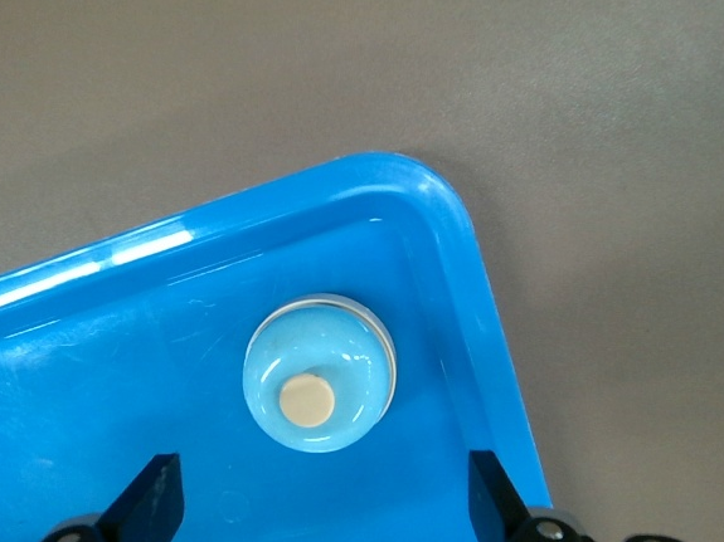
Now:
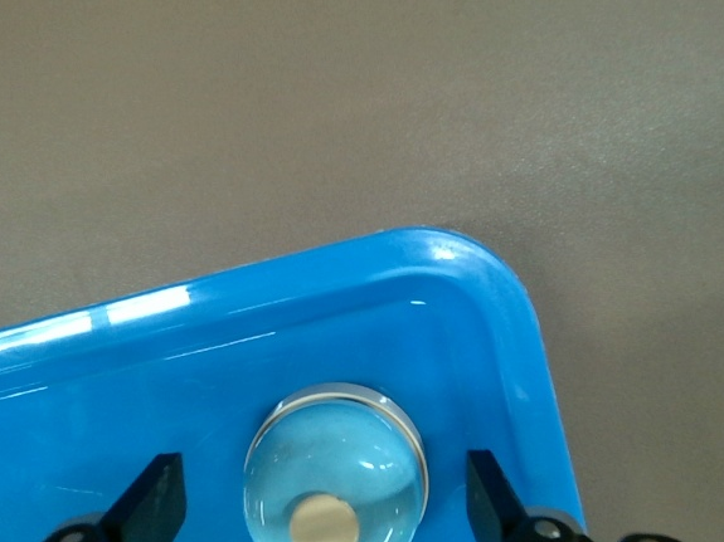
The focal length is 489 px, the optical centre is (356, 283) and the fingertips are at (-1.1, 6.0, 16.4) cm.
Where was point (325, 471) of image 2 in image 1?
[306, 358]
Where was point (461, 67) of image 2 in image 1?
[405, 8]
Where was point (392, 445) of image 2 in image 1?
[364, 340]
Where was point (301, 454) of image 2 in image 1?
[287, 347]
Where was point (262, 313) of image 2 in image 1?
[247, 235]
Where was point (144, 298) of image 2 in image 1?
[144, 231]
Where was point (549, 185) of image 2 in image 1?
[487, 110]
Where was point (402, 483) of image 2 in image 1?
[372, 371]
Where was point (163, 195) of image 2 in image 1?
[155, 143]
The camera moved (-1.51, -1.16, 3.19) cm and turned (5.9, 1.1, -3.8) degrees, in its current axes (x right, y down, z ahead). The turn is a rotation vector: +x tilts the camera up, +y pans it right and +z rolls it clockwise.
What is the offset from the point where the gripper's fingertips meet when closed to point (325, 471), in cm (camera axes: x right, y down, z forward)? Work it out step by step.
In image 1: (306, 358)
Lens distortion: small
Corrected for the turn = (306, 358) rotated by (-5.9, -1.1, 3.8) degrees = (289, 407)
Disparity in y = 407 - 471 = -64 px
Pixels from centre = 407 - 283 = 124 px
Depth = (focal length * move down - pixels from centre * move ahead) / disparity = (489 * (-1.16) - 124 * 3.19) / (-64) = (-567.24 - 395.56) / (-64) = -962.8 / (-64) = 15.0 cm
Right of the camera = (x - centre x) * depth / focal length = (325 - 356) * 15.0 / 489 = -1.0 cm
Down from the camera = (y - centre y) * depth / focal length = (471 - 283) * 15.0 / 489 = 5.8 cm
Offset = (right, down, depth) - fingertips = (-1.0, 5.8, 15.0) - (-1.1, 6.0, 16.4) = (0.1, -0.2, -1.4) cm
Between the fingers? yes
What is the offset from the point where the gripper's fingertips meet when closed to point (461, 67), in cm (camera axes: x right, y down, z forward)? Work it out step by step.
In image 1: (405, 8)
Lens distortion: small
Corrected for the turn = (405, 8) rotated by (-5.9, -1.1, 3.8) degrees = (409, 75)
Disparity in x = 409 - 461 = -52 px
Pixels from centre = 409 - 356 = 53 px
Depth = (focal length * move right - pixels from centre * move ahead) / disparity = (489 * (-1.51) - 53 * 3.19) / (-52) = (-738.39 - 169.07) / (-52) = -907.46 / (-52) = 17.5 cm
Right of the camera = (x - centre x) * depth / focal length = (461 - 356) * 17.5 / 489 = 3.8 cm
Down from the camera = (y - centre y) * depth / focal length = (67 - 283) * 17.5 / 489 = -7.7 cm
Offset = (right, down, depth) - fingertips = (3.8, -7.7, 17.5) - (-1.1, 6.0, 16.4) = (4.9, -13.7, 1.1) cm
Between the fingers? no
